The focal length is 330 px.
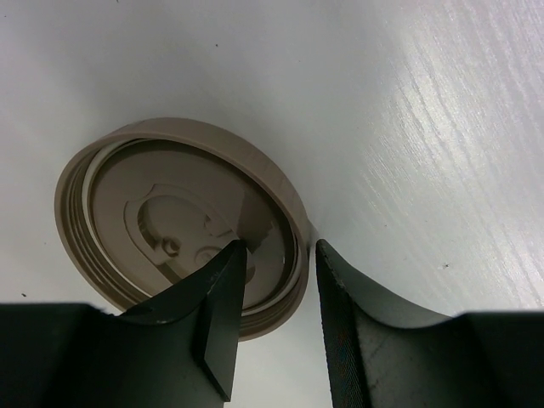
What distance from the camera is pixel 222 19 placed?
0.358ft

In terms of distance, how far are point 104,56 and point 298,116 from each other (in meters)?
0.08

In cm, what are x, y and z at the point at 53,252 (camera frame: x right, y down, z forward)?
(-12.9, 2.8, 19.0)

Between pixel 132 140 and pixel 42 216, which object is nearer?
pixel 132 140

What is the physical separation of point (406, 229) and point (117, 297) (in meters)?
0.15

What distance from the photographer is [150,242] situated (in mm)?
155

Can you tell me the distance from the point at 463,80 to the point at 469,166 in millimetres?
31

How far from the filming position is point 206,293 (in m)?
0.09

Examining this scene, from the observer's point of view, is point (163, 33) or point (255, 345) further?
point (255, 345)

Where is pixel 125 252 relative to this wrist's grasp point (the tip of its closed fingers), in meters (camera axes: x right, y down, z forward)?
(-0.075, 0.004, 0.013)

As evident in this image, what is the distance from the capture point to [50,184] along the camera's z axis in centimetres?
16.3

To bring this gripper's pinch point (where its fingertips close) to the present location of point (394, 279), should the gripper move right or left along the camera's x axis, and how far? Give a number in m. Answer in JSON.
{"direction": "right", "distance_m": 0.054}

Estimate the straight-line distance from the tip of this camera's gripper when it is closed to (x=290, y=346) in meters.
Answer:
0.08

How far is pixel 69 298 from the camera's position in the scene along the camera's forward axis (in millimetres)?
212

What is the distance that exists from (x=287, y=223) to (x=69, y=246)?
108mm

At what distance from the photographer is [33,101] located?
0.457ft

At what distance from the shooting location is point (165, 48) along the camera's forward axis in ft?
0.39

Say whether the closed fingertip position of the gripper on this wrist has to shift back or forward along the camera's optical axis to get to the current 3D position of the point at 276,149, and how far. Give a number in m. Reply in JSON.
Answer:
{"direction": "back", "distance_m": 0.019}

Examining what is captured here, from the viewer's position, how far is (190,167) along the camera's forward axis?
0.424ft

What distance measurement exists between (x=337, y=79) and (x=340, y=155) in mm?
28

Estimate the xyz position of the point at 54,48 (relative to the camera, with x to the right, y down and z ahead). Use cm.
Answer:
(-8.5, -5.9, 12.5)

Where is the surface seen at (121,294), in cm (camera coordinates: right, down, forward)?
(-8.1, 4.7, 17.2)

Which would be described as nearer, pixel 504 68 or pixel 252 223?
pixel 504 68

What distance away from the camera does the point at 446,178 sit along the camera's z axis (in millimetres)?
123

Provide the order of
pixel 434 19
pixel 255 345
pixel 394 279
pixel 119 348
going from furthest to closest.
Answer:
1. pixel 255 345
2. pixel 394 279
3. pixel 434 19
4. pixel 119 348

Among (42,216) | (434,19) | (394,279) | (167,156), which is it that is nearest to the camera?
(434,19)

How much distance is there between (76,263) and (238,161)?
0.10 m
